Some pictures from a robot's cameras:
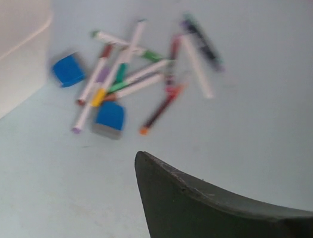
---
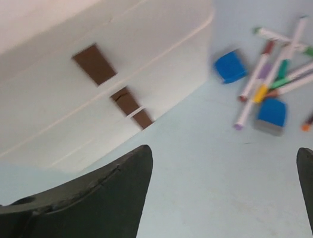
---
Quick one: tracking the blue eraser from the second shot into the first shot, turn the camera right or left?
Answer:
left
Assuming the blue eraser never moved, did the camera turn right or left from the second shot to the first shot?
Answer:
right
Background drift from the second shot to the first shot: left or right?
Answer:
left
